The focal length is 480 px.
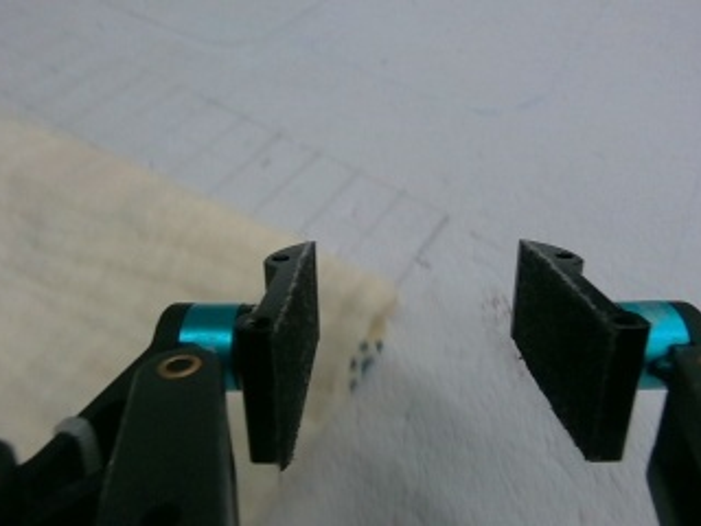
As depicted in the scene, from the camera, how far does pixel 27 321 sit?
0.147m

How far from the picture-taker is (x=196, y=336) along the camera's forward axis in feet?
0.256

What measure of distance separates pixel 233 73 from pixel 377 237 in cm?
11.8

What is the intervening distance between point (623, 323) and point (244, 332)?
2.21 inches

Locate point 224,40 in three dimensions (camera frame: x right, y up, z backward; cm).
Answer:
(-6.3, 11.2, -24.1)

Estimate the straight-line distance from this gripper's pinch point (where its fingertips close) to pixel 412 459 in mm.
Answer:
46

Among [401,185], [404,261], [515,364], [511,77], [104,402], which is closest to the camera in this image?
[104,402]

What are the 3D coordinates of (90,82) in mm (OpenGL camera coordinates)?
(-118, 82, -219)

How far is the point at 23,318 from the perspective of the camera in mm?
147

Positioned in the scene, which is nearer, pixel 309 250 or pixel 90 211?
pixel 309 250

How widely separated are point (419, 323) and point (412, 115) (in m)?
0.103

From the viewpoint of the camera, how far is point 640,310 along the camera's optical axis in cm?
7.8

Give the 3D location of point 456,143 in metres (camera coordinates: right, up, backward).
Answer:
(0.044, 0.050, -0.196)

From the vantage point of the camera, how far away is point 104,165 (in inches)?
7.37

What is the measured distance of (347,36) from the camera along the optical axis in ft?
0.804

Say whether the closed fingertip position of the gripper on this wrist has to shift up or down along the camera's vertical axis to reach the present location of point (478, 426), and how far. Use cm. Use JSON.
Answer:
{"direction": "down", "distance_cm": 3.8}

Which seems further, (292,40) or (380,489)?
(292,40)

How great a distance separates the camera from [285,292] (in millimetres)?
81

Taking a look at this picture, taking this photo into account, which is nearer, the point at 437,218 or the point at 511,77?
the point at 437,218

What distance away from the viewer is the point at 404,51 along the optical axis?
0.776 feet

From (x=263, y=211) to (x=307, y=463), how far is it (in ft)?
0.292

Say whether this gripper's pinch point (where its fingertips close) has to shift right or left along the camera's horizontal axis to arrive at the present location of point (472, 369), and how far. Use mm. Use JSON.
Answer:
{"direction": "right", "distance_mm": 23}

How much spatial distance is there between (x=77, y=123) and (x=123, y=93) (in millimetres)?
25

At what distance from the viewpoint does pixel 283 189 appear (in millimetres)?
180

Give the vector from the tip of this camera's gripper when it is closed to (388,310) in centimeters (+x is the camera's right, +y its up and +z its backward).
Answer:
(-0.1, -0.8, -3.8)

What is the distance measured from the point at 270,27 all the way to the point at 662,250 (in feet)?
0.692

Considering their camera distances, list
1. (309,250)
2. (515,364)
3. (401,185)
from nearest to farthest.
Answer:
(309,250) < (515,364) < (401,185)
